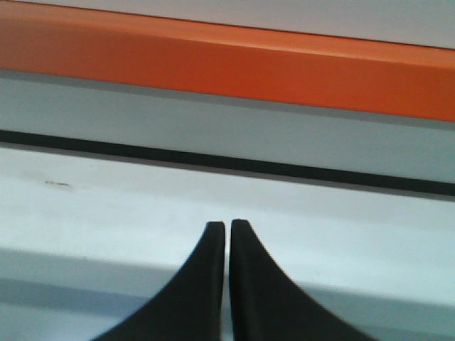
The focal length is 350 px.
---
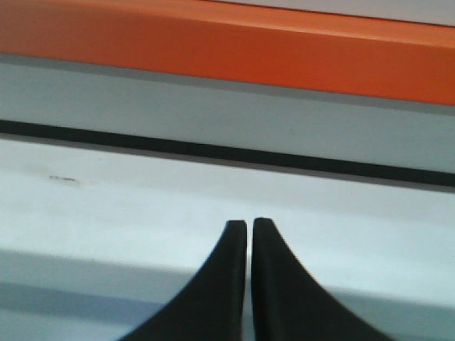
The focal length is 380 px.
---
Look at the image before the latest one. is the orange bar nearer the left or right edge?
Left.
